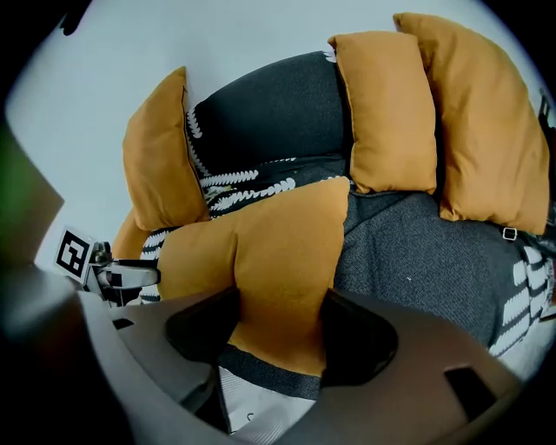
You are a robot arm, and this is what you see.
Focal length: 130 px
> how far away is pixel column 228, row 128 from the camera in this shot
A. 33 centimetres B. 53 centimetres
A
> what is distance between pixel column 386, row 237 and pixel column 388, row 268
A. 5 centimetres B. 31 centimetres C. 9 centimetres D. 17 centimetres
A
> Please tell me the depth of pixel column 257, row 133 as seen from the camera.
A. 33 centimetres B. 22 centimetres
A
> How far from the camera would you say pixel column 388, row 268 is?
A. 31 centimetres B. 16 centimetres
B
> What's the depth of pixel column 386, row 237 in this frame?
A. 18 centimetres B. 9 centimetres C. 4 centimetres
A
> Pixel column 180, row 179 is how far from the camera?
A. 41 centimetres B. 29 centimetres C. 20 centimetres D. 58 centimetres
B
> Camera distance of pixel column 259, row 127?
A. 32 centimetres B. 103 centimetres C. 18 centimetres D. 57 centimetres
A
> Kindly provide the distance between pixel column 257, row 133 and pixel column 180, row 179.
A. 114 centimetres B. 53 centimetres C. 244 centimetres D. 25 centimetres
D
